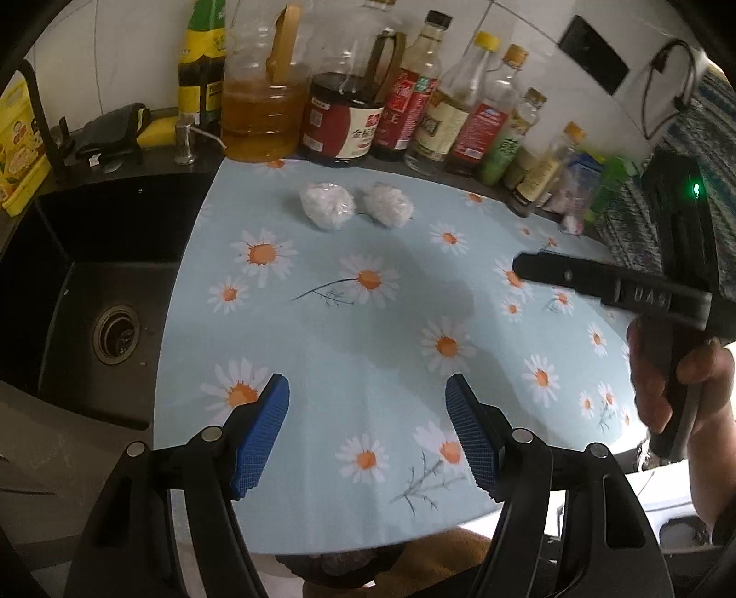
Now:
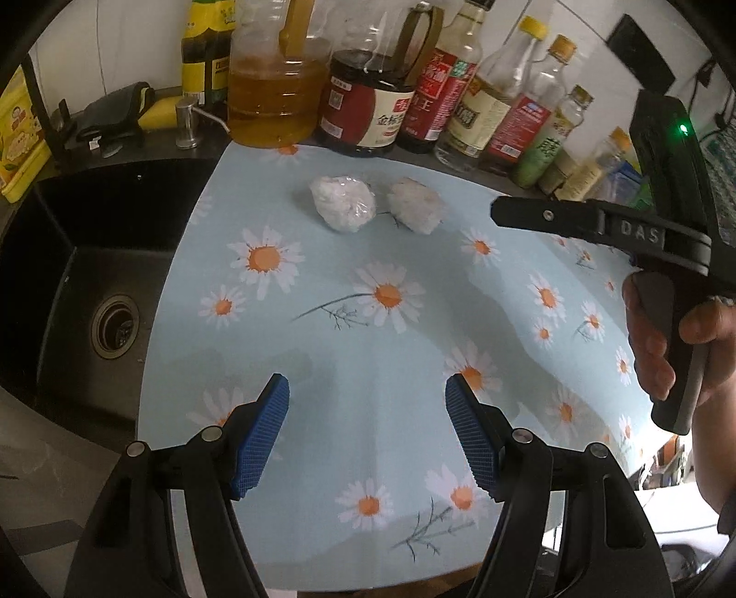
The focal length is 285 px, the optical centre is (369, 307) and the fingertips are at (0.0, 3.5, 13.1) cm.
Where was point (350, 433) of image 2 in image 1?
[344, 394]
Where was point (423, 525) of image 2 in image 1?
[418, 479]
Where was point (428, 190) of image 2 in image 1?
[399, 192]
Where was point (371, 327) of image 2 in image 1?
[356, 305]
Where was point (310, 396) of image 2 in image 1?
[308, 364]
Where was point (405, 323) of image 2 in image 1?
[385, 301]
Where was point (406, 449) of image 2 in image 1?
[395, 407]
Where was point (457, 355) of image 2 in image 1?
[433, 326]
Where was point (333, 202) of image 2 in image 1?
[319, 204]
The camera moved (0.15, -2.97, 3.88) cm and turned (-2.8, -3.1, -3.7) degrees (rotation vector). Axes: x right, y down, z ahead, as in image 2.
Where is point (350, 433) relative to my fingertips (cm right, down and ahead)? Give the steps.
Match in image 1: (344, 394)
Lens distortion: too large to triangulate
Depth by eye ~ 18.1 cm
Right of the camera ~ -1.3 cm
Down from the camera ~ 8.6 cm
From the fingertips = (right, down, depth) - fingertips = (-1.3, 8.6, 18.1) - (0.0, 3.5, 13.1) = (-1.3, 5.1, 5.0) cm
Between the fingers? no
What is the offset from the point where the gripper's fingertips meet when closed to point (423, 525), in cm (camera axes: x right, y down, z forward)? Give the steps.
Match in image 1: (418, 479)
Lens distortion: too large to triangulate
Depth by eye ~ 16.1 cm
Right of the camera ~ 4.0 cm
Down from the camera ~ 16.0 cm
From the fingertips = (right, down, depth) - fingertips = (4.0, 16.0, 16.1) - (0.0, 3.5, 13.1) = (4.0, 12.5, 3.0) cm
Between the fingers? no
